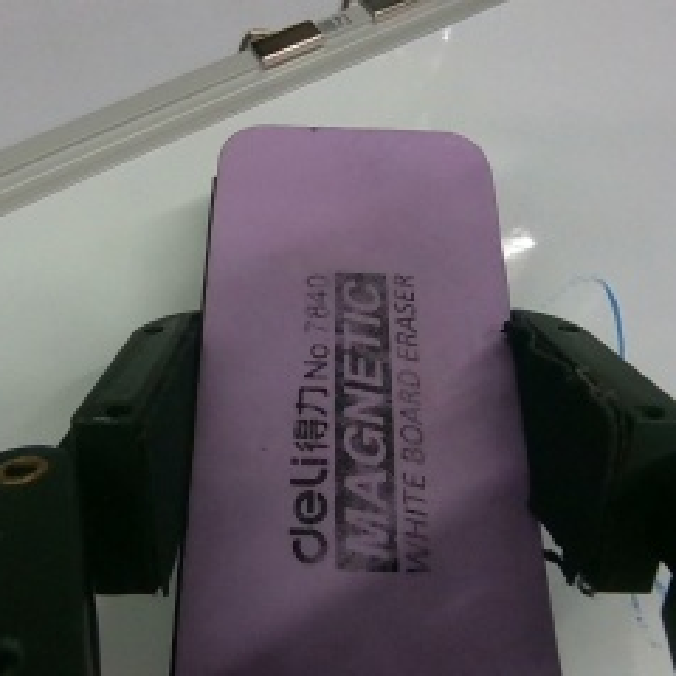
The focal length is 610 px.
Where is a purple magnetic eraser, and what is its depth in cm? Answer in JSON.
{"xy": [364, 567], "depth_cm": 7.6}
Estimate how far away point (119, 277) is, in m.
0.136
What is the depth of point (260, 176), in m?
0.099
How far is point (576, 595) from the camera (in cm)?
10.8
